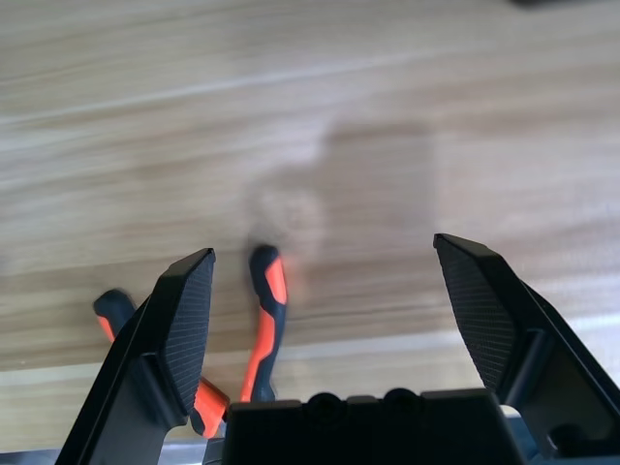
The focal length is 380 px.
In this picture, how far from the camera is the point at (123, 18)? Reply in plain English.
Along the camera's viewing axis, the point at (123, 18) is 0.186 m out.
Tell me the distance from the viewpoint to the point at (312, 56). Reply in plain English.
Measured from the camera, the point at (312, 56) is 0.186 m away.
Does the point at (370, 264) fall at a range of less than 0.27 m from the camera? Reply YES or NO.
YES
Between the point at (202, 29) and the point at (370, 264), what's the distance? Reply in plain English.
Between the point at (202, 29) and the point at (370, 264), the distance is 0.148 m.
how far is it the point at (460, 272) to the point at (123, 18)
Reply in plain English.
The point at (460, 272) and the point at (123, 18) are 0.194 m apart.
